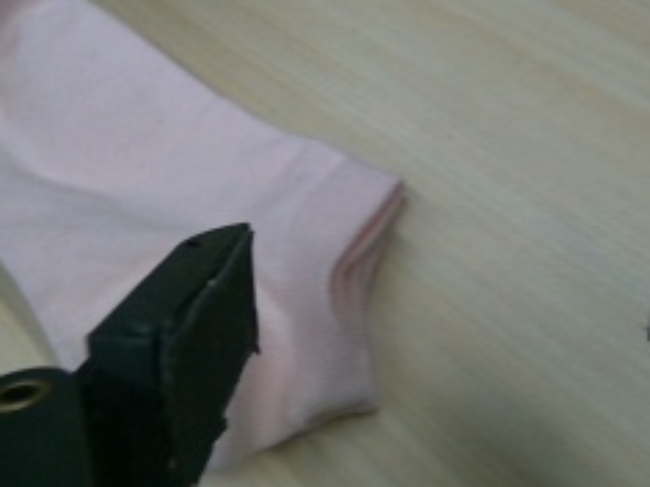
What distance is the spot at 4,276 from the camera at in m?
0.192
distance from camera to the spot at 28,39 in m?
0.208
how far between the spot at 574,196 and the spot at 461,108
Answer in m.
0.045
